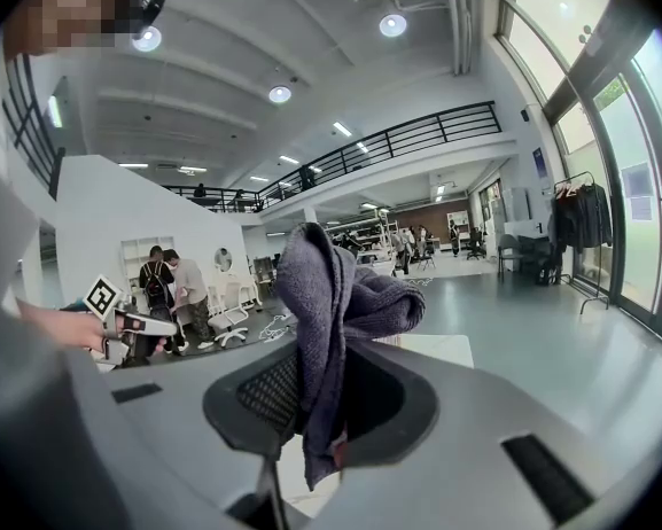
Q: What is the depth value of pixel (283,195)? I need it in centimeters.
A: 588.5 cm
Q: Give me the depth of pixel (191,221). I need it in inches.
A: 119.1 in
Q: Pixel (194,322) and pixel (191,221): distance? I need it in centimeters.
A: 210.2 cm
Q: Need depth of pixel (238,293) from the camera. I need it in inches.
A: 94.6 in
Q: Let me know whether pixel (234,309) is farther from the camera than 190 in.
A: no
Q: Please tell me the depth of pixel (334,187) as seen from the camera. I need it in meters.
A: 4.268 m
